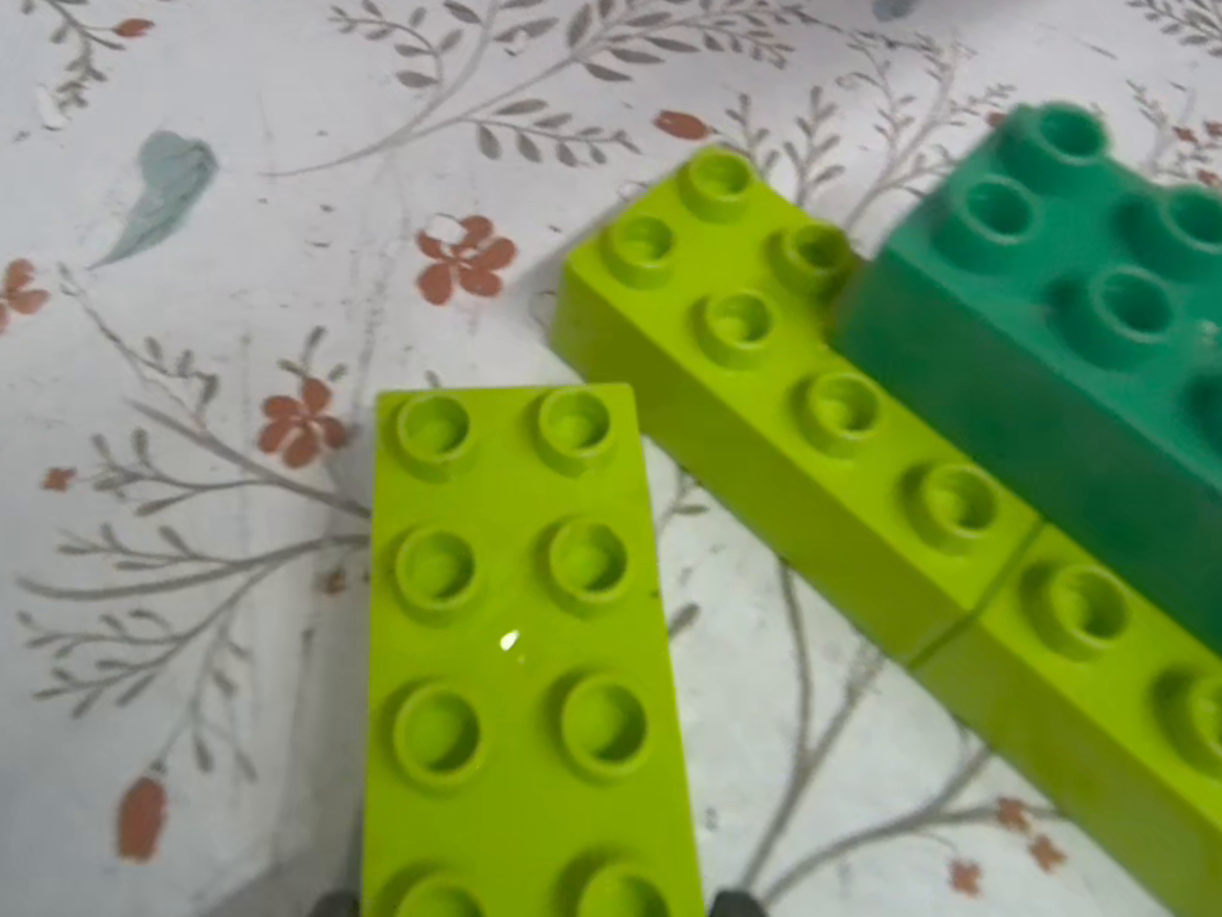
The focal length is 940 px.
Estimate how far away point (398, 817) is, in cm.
9.0
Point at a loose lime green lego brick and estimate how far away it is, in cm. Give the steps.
Location: (528, 715)
Edges: (369, 726), (676, 713)
Size in pixels = √((676 - 369)² + (726 - 713)²) = 307 px
Actual size ≈ 3.1 cm
Depth = focal length · actual size / size in pixels = 940 · 3.1 / 307 = 9.5 cm
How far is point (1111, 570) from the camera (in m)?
0.102
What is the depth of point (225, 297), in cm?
13.6
